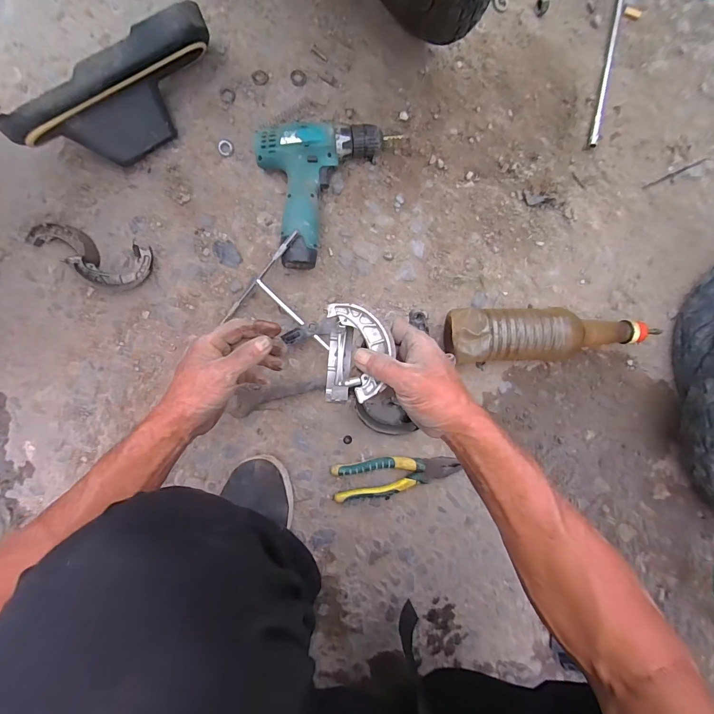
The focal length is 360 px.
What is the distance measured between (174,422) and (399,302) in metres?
0.352

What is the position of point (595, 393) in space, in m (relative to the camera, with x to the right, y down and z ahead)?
(0.370, 0.057, 0.565)

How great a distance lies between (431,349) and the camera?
0.342m

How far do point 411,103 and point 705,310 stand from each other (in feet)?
1.738

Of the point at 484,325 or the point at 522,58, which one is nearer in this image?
the point at 484,325

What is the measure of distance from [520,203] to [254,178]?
1.349ft

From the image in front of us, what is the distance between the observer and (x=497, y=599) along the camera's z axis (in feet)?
1.789

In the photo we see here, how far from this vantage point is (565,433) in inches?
22.10

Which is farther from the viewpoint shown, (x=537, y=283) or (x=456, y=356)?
(x=537, y=283)

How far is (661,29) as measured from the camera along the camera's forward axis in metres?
0.602

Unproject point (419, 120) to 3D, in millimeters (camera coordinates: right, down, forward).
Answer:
(98, -369, 568)

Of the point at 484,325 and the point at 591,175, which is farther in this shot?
the point at 591,175

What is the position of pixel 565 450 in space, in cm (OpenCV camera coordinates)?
(31.9, 14.4, 55.7)

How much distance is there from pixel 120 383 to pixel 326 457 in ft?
1.047

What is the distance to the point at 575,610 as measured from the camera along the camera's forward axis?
29.3 cm

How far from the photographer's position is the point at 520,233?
56.8 centimetres

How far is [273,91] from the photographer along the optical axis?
1.821ft

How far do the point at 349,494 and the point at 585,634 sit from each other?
0.302 meters

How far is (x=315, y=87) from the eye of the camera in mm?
556

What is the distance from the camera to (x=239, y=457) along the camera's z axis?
1.753 ft

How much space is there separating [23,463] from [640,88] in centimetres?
111.5
